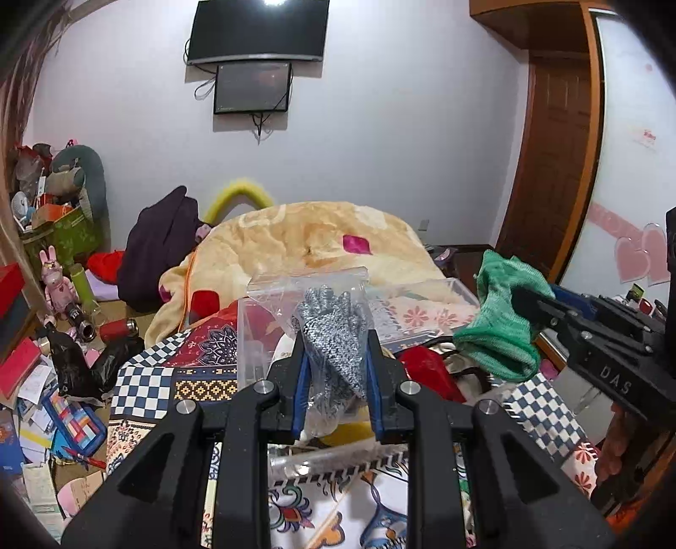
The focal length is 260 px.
Give the pixel coordinates of a beige blanket. Not visible? Then just say "missing". -> (313,241)
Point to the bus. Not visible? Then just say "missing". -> missing
